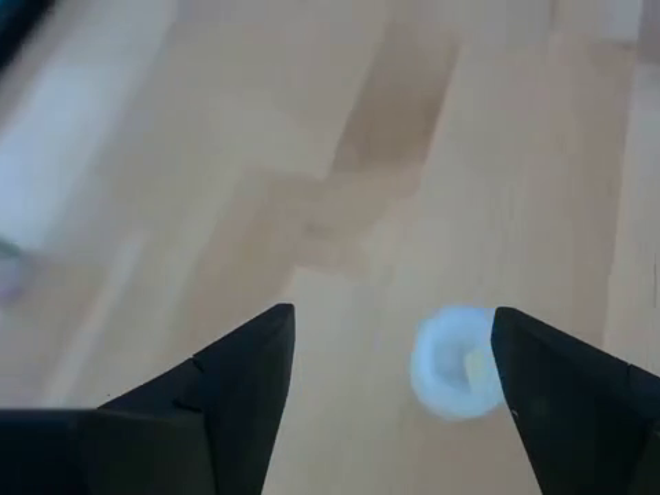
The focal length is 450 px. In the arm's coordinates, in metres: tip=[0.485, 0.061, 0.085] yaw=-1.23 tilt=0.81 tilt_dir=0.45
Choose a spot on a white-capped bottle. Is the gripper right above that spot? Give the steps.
White-capped bottle: at (455, 360)
Where the gripper would land: (404, 388)
Offset right in the picture ≈ 0.022 m
Offset up in the picture ≈ 0.011 m
Picture right, in the arm's axes = (cos(yaw), sin(yaw)) = (cos(-1.23), sin(-1.23)) = (0.334, -0.942)
Picture up, in the arm's axes = (-sin(yaw), cos(yaw)) = (0.942, 0.334)
Move = offset right * picture right + offset up * picture up = 0.022 * (0.334, -0.942) + 0.011 * (0.942, 0.334) = (0.018, -0.017) m
Goal = tip + move = (0.485, 0.061) + (0.018, -0.017) = (0.503, 0.044) m
Length of the move = sqrt(0.018^2 + (-0.017)^2) = 0.025 m
Lined up (within 0.02 m)? 0.025 >= 0.02, so no
